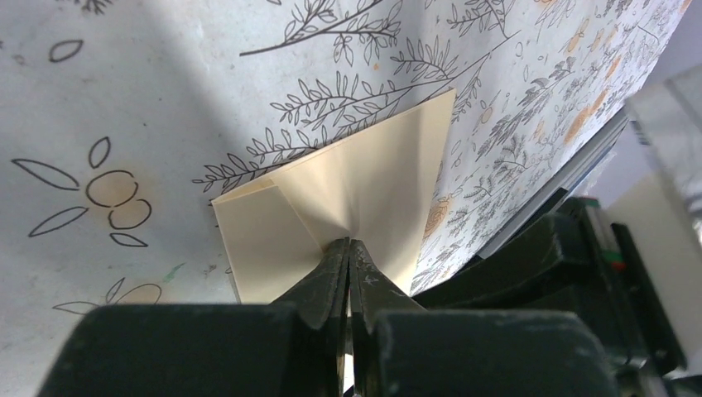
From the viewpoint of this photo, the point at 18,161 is 0.062 m away.
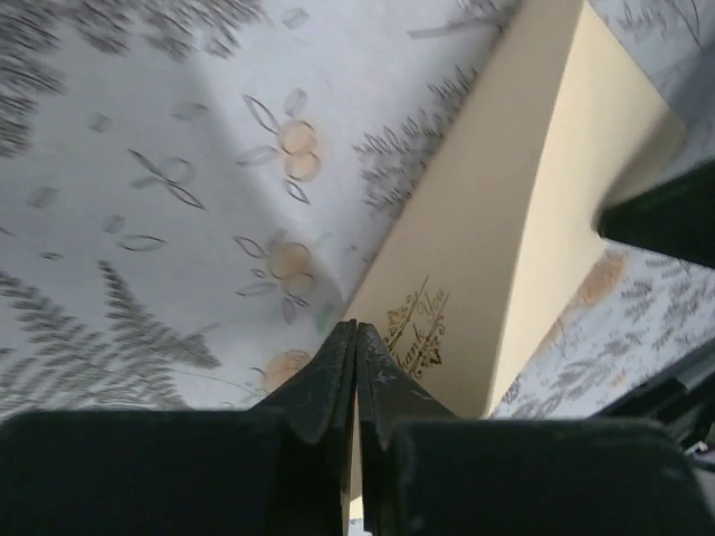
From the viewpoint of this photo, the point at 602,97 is 0.160 m away.
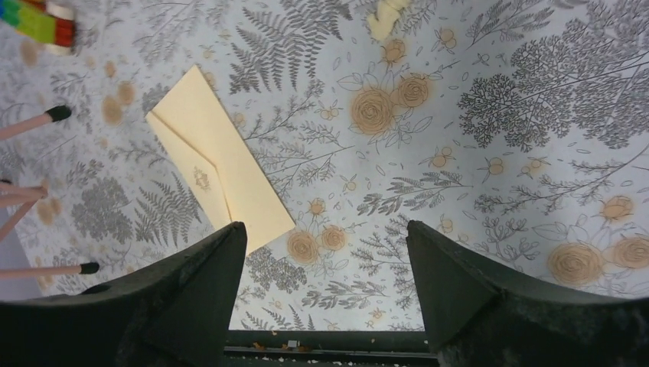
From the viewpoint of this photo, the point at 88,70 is 0.451 m away.
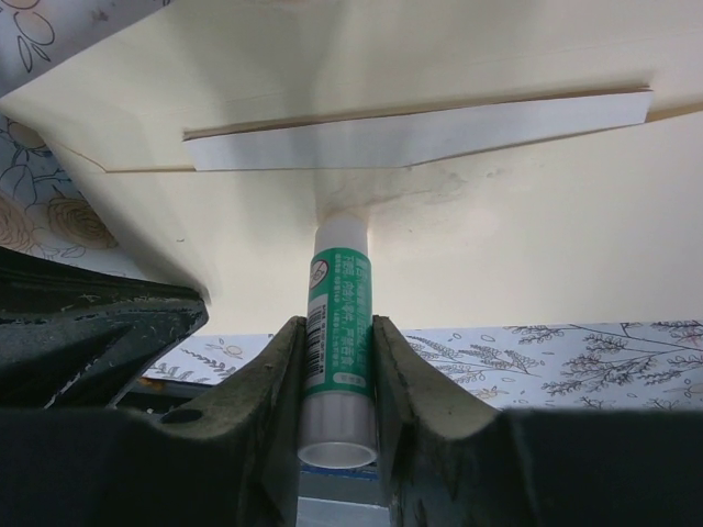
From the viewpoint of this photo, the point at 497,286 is 0.182 m away.
